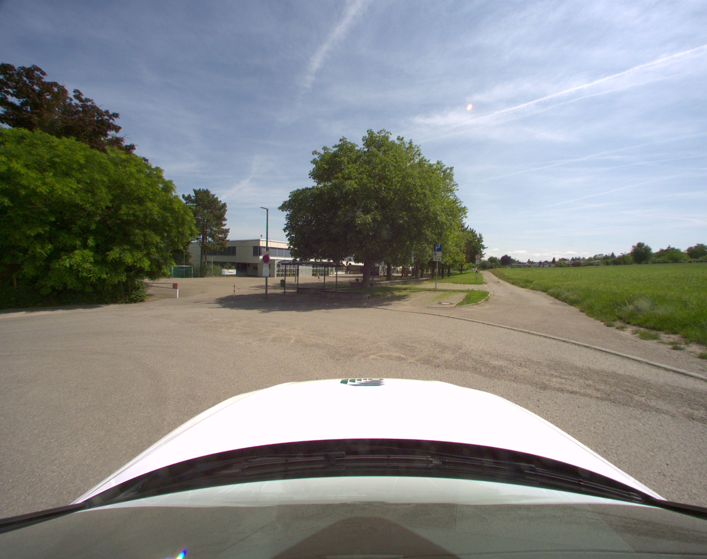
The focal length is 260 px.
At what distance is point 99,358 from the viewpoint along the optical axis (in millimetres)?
5481

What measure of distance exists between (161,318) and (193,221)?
9851 mm

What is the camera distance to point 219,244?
49309mm

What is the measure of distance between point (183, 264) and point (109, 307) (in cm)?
3731

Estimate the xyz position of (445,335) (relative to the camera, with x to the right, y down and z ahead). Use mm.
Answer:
(2239, 1458, 6844)

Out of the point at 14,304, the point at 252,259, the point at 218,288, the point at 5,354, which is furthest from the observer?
the point at 252,259

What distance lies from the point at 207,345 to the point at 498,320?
842cm

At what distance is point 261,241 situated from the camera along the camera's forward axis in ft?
186

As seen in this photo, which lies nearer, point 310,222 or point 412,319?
point 412,319

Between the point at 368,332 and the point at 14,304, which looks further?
the point at 14,304

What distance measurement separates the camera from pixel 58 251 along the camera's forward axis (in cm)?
1400

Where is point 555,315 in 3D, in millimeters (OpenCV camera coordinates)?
(7110, 1325, 9536)

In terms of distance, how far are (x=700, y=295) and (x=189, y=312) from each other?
61.1 feet

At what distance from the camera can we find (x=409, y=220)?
48.5 ft

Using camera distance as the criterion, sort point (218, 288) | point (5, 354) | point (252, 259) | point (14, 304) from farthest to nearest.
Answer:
point (252, 259)
point (218, 288)
point (14, 304)
point (5, 354)

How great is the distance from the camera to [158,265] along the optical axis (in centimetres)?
1851

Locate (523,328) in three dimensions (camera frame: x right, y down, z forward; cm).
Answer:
(459, 139, 736)

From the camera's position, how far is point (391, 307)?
12.6 m

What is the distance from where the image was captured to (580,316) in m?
9.22

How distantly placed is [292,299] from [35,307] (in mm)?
13170

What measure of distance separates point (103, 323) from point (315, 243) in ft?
34.0

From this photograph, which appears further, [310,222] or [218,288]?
[218,288]

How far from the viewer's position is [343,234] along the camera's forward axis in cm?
1482
